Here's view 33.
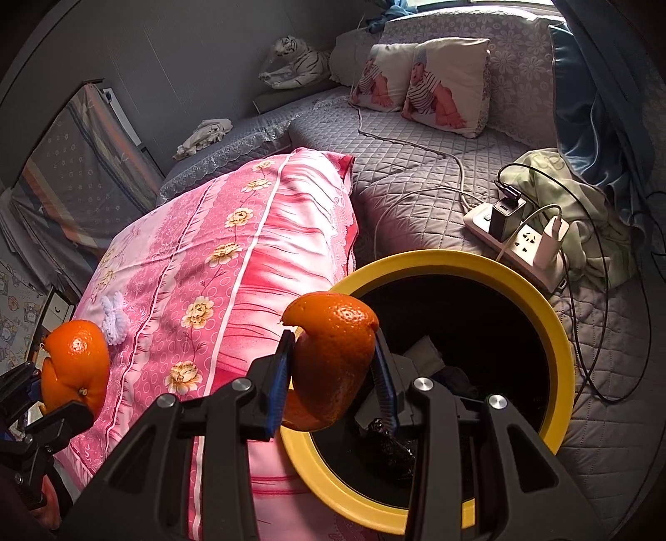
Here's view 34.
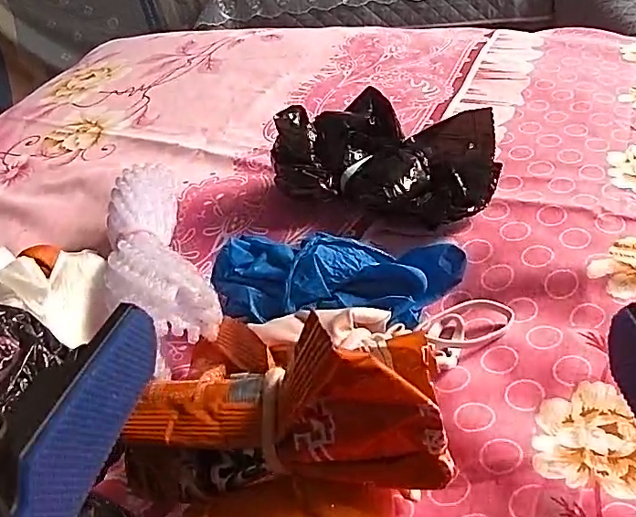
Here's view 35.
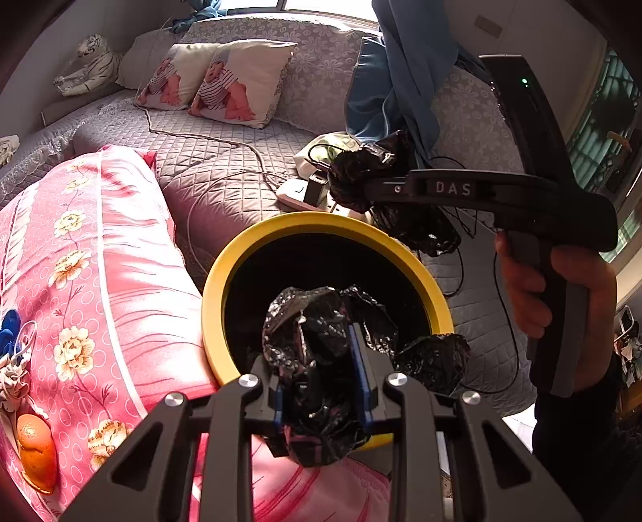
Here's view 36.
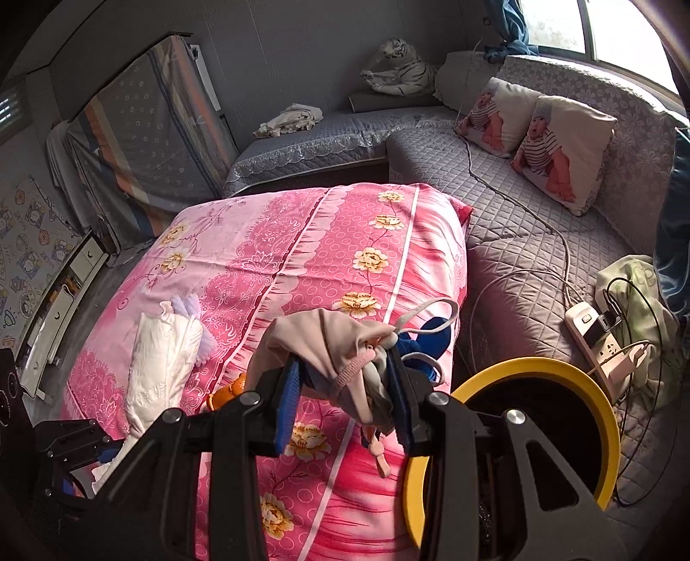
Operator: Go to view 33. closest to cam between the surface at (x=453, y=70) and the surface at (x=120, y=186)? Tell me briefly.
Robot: I'd say the surface at (x=453, y=70).
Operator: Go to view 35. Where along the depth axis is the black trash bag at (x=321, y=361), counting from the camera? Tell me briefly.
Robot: Somewhere near 97 millimeters.
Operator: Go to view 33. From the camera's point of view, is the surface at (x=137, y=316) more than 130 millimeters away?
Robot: Yes.
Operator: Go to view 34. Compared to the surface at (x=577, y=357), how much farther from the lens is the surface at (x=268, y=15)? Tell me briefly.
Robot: It's 1192 millimeters deeper.
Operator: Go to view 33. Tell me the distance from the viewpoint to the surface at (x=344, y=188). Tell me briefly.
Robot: 505 millimeters or so.
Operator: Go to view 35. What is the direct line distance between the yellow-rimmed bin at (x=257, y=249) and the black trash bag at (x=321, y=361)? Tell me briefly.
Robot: Roughly 198 millimeters in a straight line.
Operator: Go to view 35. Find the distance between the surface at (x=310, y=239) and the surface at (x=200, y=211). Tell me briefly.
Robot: roughly 276 millimeters
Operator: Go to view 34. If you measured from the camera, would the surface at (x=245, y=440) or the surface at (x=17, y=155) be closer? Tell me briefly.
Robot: The nearer one is the surface at (x=245, y=440).
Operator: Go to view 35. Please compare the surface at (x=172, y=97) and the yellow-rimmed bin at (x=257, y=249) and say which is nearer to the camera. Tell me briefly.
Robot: Should be the yellow-rimmed bin at (x=257, y=249).
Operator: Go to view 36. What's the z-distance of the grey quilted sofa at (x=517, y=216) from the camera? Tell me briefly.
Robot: Depth: 587 millimeters.
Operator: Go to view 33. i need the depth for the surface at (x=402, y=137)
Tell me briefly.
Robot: Depth: 713 millimeters.
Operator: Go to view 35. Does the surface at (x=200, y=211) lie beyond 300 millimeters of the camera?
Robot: Yes.
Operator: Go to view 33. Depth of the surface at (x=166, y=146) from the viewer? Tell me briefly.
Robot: I'd say 1812 millimeters.
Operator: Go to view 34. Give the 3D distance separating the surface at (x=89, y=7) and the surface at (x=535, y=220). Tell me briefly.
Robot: I'd say 2136 millimeters.
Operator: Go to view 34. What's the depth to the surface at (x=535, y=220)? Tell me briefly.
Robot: Looks like 261 millimeters.
